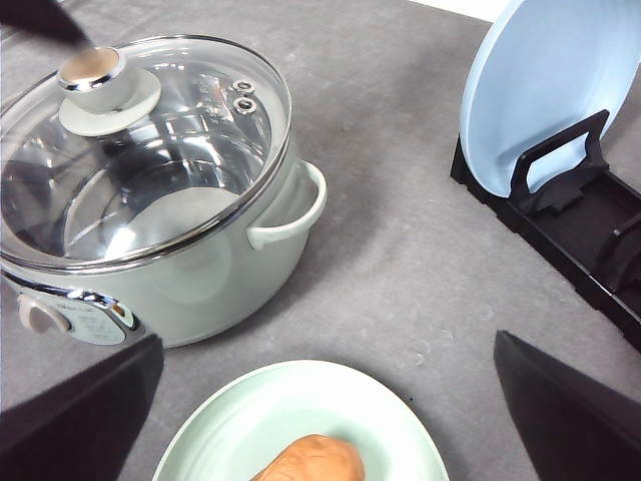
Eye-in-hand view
[request] does the point at (265, 232) exceed 50 centimetres in distance from the camera
Reply YES or NO.
[reply] NO
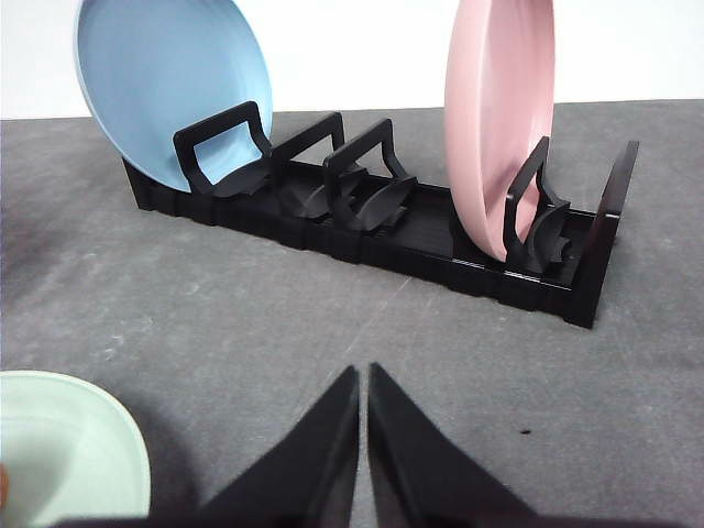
[request] does the point at (325, 242) exceed 15 centimetres in distance from the camera
Reply YES or NO.
[reply] YES
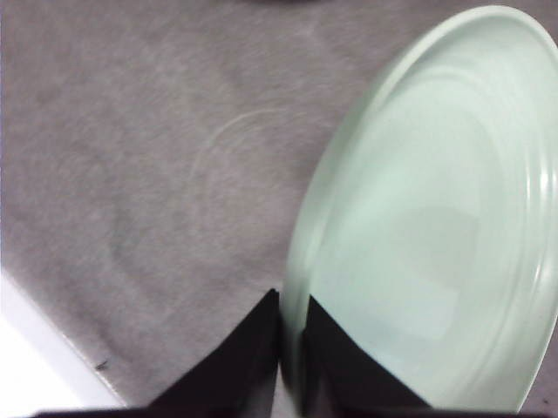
[request] does the point at (200, 266) exceed 40 centimetres in distance from the camera
Reply YES or NO.
[reply] NO
